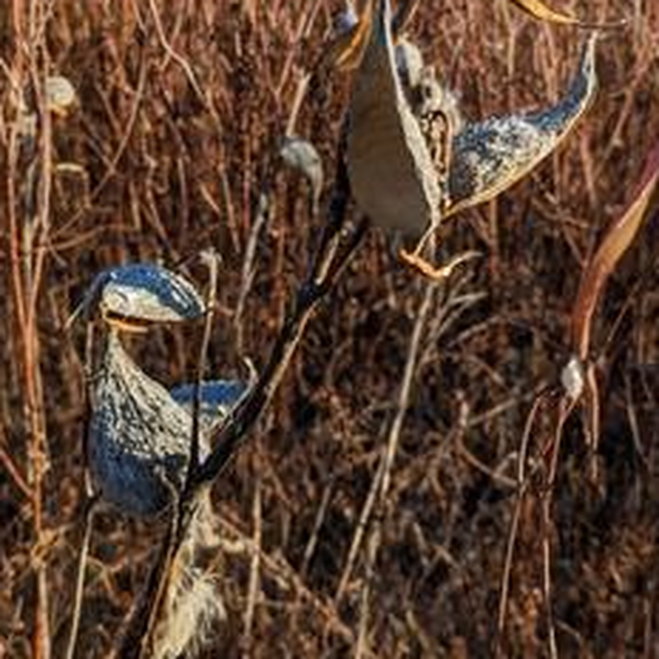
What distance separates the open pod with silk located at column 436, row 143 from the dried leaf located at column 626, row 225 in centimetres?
7.8 cm
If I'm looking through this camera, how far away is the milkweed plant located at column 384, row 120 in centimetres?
67.0 cm
